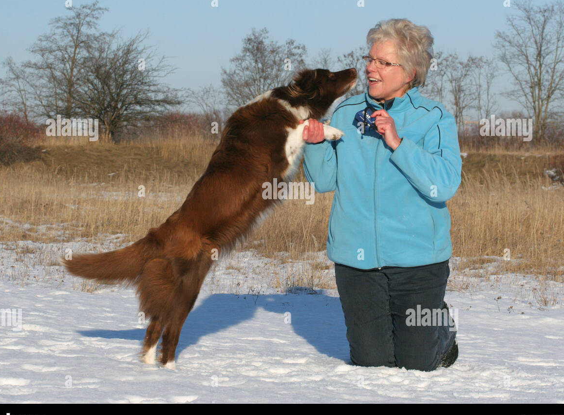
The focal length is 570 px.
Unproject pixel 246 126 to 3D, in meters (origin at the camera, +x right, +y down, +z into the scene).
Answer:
(-0.24, -0.54, 3.80)

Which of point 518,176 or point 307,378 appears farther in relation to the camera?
point 518,176

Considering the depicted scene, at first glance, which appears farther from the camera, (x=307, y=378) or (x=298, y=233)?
(x=298, y=233)

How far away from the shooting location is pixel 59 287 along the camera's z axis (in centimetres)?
632

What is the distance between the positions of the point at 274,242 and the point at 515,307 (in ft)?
13.4

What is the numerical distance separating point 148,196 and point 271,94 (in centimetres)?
917

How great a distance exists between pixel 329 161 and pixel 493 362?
175 cm

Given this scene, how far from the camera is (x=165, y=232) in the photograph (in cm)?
347

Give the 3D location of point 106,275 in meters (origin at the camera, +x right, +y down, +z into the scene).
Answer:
(-1.07, 0.42, 3.47)

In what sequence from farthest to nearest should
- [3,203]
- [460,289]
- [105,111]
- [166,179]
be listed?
[105,111], [166,179], [3,203], [460,289]

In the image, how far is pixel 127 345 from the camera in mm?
3894

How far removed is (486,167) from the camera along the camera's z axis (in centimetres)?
2041

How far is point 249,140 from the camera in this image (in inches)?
147

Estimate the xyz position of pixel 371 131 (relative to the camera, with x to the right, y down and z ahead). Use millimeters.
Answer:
(552, -468, 3475)

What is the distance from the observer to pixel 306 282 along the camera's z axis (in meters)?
6.92

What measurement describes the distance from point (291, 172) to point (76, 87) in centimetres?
2182

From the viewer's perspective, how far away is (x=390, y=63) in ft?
11.1

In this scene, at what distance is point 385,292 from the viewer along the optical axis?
11.3 feet

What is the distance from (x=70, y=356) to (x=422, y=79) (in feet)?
9.06

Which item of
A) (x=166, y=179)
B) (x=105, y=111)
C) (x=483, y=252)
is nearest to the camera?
(x=483, y=252)

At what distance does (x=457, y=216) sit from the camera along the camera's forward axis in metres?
9.61

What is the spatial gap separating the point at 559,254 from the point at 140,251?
6.79 metres
